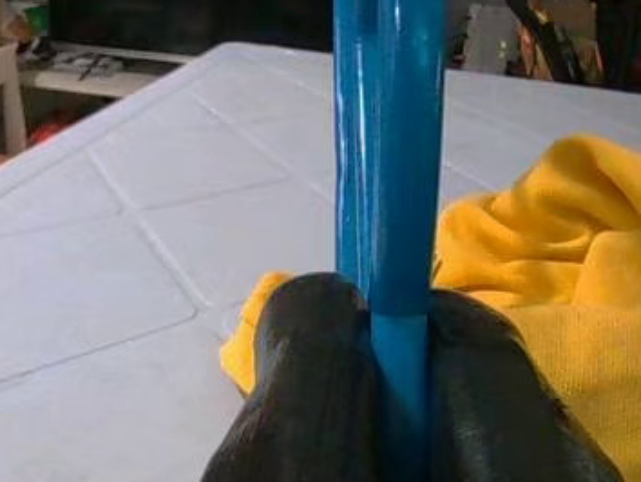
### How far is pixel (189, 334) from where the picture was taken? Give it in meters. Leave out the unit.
0.294

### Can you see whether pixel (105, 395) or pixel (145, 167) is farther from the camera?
pixel (145, 167)

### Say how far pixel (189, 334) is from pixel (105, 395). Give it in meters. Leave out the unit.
0.048

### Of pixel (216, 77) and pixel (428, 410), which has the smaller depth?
pixel (428, 410)

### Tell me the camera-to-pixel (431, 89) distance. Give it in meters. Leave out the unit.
0.076

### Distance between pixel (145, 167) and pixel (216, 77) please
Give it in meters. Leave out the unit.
0.252

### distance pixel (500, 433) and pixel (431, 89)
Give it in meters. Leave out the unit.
0.035

